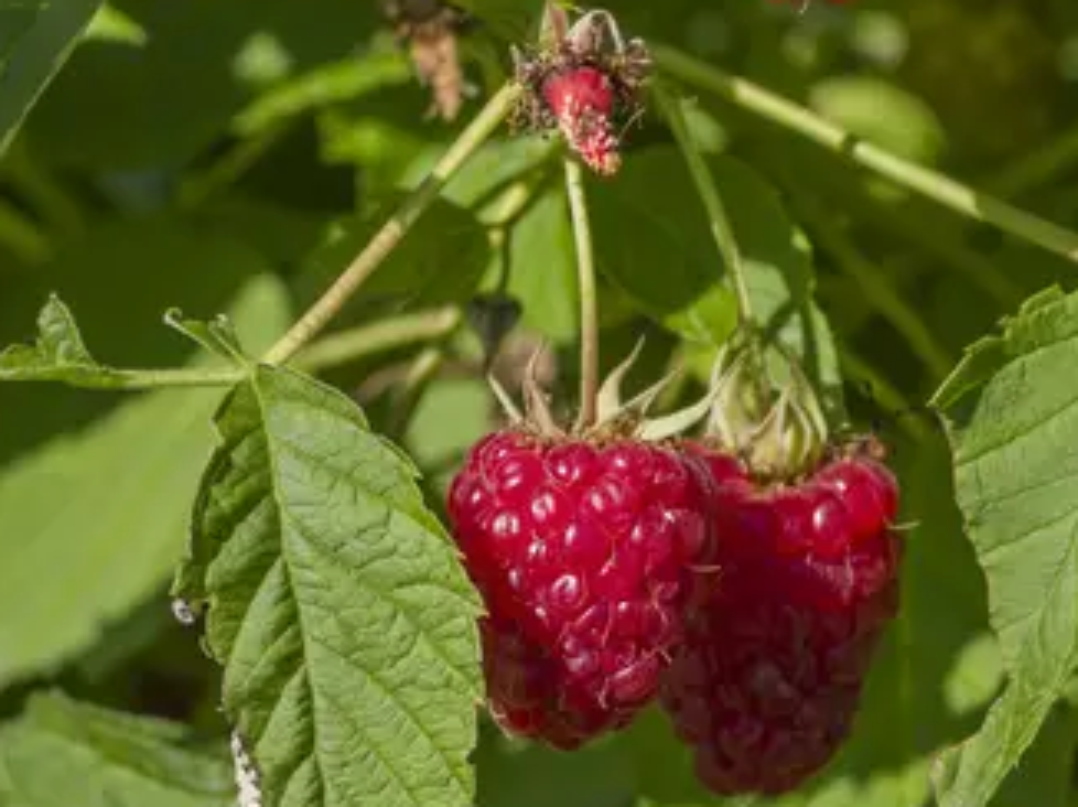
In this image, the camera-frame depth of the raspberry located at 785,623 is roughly 30.3 centimeters.
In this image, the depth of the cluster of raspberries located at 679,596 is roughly 29.3 centimeters.
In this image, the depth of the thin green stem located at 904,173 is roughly 31.6 centimeters.
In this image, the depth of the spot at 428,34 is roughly 33.3 centimeters.
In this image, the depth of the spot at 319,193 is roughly 39.9 centimeters.
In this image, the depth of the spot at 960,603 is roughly 33.0 centimeters.
